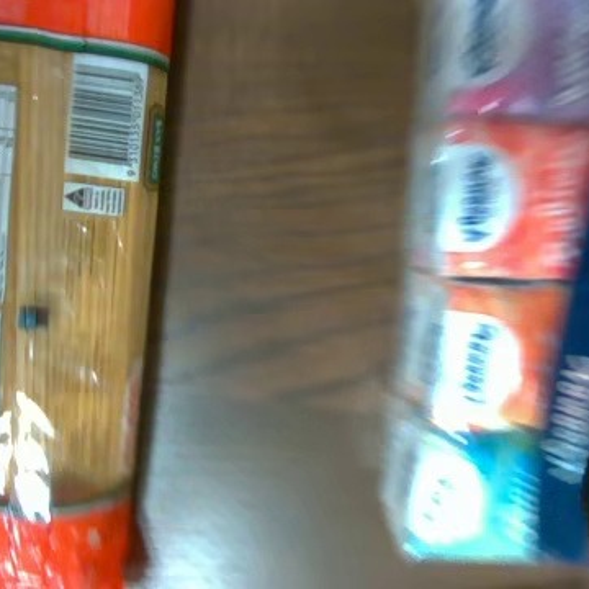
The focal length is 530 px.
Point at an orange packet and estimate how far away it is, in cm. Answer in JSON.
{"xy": [508, 174], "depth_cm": 17.3}
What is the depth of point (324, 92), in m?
0.22
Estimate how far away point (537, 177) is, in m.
0.17
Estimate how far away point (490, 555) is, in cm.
19.3
